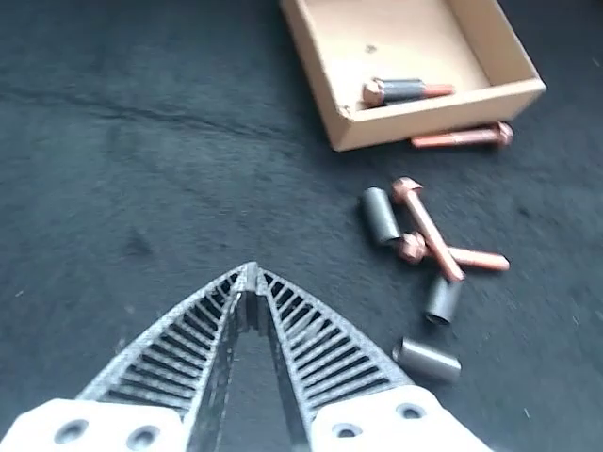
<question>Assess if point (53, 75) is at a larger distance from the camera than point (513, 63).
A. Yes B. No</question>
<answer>B</answer>
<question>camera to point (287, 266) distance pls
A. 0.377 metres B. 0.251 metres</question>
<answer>B</answer>
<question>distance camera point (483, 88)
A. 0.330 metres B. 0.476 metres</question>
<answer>A</answer>
